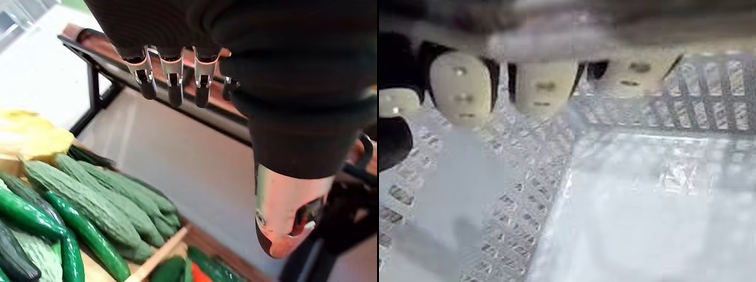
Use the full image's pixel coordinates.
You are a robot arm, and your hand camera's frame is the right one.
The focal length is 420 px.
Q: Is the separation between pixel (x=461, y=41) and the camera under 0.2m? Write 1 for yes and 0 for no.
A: 1
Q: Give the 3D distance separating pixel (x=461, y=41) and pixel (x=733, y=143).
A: About 0.32m apart.
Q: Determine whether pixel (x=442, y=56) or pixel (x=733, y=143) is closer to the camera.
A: Pixel (x=442, y=56) is nearer the lens.
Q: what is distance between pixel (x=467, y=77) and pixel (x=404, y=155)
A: That's roughly 0.03m.
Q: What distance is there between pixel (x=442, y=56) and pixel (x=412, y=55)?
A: Just about 0.01m.
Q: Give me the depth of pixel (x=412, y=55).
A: Around 0.08m.
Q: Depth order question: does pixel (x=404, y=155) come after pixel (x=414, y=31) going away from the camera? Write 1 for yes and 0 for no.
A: 1
